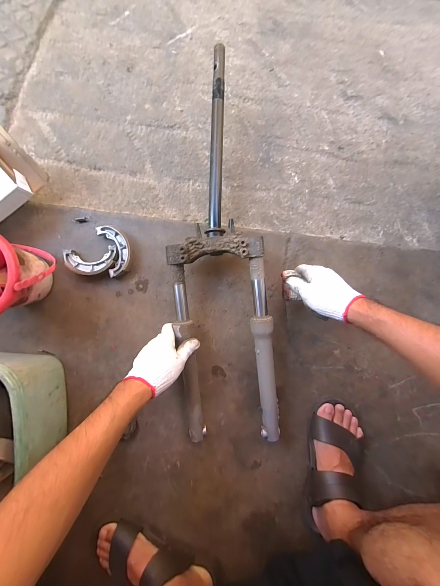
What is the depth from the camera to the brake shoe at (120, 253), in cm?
50.8
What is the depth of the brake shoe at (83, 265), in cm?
50.2
